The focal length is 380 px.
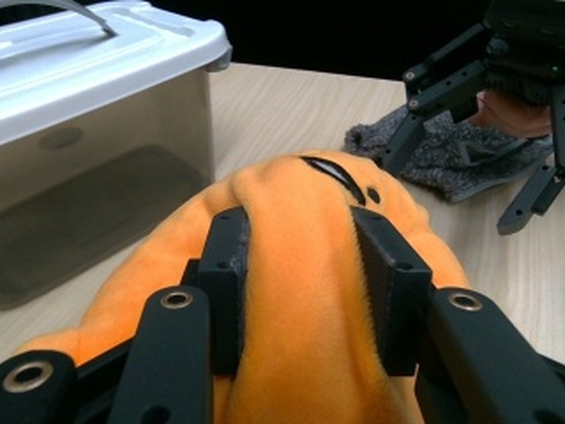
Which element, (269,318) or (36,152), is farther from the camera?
(36,152)

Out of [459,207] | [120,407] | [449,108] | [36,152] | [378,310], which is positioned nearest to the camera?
[120,407]

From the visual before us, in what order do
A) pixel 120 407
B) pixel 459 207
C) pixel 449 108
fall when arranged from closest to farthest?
pixel 120 407, pixel 449 108, pixel 459 207

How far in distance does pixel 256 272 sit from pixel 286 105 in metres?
0.392

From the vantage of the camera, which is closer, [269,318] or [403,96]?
[269,318]

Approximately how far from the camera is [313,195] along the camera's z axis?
0.318 ft

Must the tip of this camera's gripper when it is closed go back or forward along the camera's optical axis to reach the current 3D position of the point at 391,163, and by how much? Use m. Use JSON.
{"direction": "forward", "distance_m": 0.144}

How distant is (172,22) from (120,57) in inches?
2.71

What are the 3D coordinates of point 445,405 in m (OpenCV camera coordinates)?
(0.028, 0.033, 0.067)

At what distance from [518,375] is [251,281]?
51 mm

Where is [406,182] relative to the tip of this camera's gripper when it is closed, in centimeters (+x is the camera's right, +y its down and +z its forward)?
(10.3, -3.3, 22.3)

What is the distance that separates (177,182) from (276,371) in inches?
9.49

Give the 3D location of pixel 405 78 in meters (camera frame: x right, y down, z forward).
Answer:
(0.083, -0.091, 0.266)

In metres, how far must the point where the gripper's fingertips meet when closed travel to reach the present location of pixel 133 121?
0.171

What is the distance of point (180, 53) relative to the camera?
230 millimetres

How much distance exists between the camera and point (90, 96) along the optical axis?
0.657ft

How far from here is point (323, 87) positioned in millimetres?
484

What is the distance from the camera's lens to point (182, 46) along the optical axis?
0.766ft

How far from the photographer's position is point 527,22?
213 millimetres

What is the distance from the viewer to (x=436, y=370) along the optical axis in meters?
0.071

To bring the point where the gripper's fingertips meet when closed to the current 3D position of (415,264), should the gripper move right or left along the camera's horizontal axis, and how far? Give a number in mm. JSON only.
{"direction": "right", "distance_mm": 23}

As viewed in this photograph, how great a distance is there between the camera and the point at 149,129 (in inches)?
9.88

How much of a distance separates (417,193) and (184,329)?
29.8 cm

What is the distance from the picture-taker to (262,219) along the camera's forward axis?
3.66 inches

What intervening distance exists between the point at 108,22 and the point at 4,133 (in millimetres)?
143

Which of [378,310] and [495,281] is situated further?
[495,281]

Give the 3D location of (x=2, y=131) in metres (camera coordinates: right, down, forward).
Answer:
(-0.136, -0.039, 0.178)
